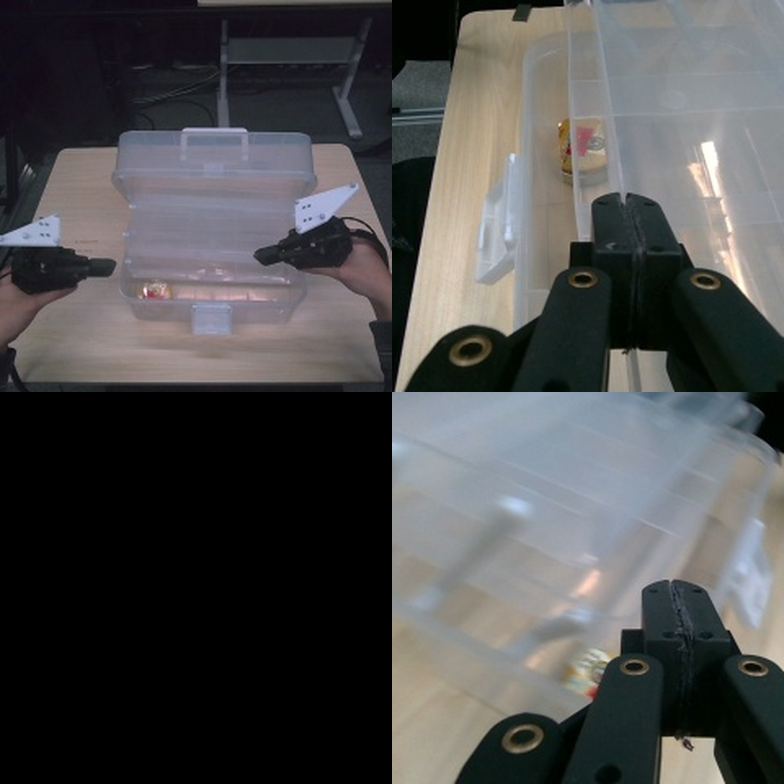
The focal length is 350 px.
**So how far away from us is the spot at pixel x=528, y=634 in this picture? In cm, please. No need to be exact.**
Roughly 30 cm.

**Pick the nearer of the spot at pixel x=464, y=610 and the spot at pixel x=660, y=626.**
The spot at pixel x=660, y=626.

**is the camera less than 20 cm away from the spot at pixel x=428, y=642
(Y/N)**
N.

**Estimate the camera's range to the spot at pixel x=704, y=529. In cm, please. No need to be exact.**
Roughly 40 cm.

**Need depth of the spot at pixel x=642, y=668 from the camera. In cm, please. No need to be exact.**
Roughly 7 cm.

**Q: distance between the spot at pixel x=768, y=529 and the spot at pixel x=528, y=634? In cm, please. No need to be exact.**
Roughly 31 cm.

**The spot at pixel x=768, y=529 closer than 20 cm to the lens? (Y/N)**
N.

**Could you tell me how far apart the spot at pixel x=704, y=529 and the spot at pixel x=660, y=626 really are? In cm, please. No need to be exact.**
Roughly 34 cm.

